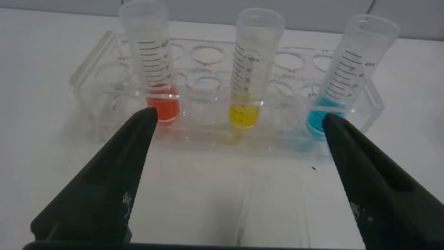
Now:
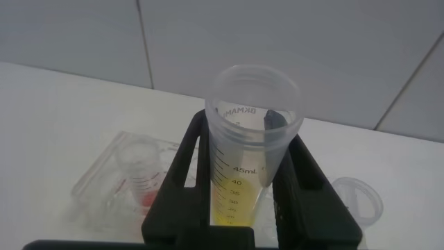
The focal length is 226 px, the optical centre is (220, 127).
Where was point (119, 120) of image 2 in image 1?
[97, 48]
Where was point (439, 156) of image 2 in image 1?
[415, 50]
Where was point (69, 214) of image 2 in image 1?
[67, 133]
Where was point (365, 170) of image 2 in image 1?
hidden
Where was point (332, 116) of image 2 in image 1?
[317, 24]
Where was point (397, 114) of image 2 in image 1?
[378, 14]
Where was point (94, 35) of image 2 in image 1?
out of view
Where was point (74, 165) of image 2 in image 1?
[59, 92]
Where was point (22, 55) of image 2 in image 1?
out of view
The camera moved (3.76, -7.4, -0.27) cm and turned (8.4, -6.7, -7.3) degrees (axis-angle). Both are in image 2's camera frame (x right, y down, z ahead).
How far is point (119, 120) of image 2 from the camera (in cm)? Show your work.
In image 1: (97, 48)
Lens distortion: small
Corrected for the turn = (97, 48) rotated by (-8.4, 6.7, 7.3) degrees = (141, 75)
Shift in y = 75 - 120 = -45 px
Pixels from centre = 75 - 127 = -52 px
Depth = (focal length * move down - pixels from centre * move ahead) / shift = (226 * (-7.4) - (-52) * (-0.27)) / (-45) = (-1672.4 - 14.04) / (-45) = -1686.44 / (-45) = 37.5 cm
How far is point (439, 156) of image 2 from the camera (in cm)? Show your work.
In image 1: (415, 50)
Lens distortion: small
Corrected for the turn = (415, 50) rotated by (-8.4, 6.7, 7.3) degrees = (466, 107)
Shift in y = 107 - 156 = -49 px
Pixels from centre = 107 - 127 = -20 px
Depth = (focal length * move down - pixels from centre * move ahead) / shift = (226 * (-7.4) - (-20) * (-0.27)) / (-49) = (-1672.4 - 5.4) / (-49) = -1677.8 / (-49) = 34.2 cm
